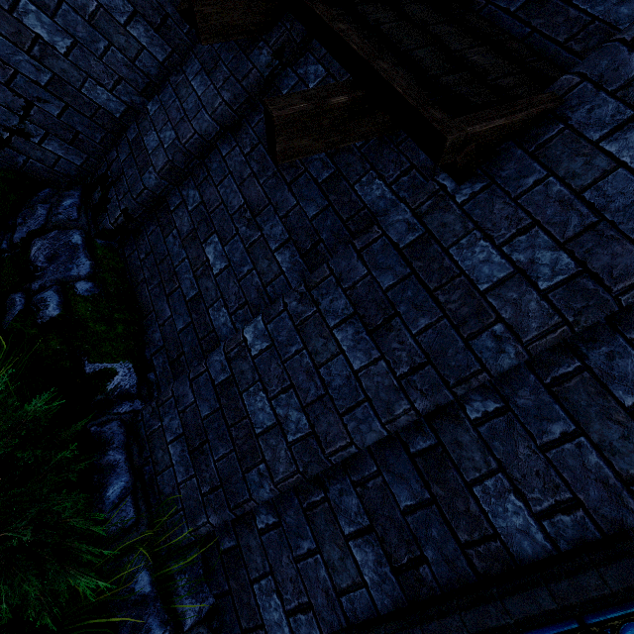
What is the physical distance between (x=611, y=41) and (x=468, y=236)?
107 cm

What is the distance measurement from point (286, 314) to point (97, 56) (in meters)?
3.23

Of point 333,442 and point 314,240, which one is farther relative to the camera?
point 314,240

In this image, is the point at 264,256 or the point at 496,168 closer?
the point at 496,168

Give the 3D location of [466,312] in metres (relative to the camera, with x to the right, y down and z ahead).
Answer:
(0.71, -0.02, 1.52)

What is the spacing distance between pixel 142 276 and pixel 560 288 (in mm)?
3320

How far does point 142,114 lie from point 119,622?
4.24 m

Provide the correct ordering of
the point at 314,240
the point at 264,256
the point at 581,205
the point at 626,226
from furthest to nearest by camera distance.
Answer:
the point at 264,256
the point at 314,240
the point at 581,205
the point at 626,226

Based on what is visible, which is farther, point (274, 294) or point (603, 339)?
point (274, 294)

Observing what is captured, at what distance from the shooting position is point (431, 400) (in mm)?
1526

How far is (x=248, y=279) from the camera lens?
249 centimetres

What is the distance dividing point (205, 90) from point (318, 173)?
1.51 m

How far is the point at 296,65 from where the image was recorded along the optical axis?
2.68 m

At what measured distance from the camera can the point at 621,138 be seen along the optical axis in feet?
4.47

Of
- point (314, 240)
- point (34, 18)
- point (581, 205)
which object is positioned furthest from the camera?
point (34, 18)

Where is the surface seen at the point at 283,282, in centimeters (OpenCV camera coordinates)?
(-24, -25, 232)

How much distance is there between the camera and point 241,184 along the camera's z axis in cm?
273

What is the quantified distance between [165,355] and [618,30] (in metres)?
3.58

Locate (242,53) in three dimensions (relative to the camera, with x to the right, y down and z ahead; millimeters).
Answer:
(-641, -2254, 2717)

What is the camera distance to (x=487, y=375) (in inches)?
57.2

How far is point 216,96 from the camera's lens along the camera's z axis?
109 inches

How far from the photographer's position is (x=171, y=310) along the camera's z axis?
285 cm

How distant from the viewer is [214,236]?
109 inches
